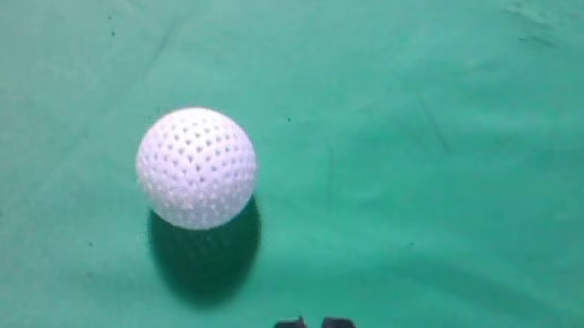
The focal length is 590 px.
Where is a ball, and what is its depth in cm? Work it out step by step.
Pixel: (196, 159)
Endpoints: (169, 113), (226, 222)
Size in the image = sqrt((226 - 169)^2 + (222 - 113)^2) = 123 px
Actual size: about 4.0 cm
Distance from the camera = focal length * actual size / size in the image = 590 * 4.0 / 123 = 19.2 cm
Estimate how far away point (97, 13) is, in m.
0.233
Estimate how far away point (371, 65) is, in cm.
23.7
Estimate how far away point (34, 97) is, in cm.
22.4
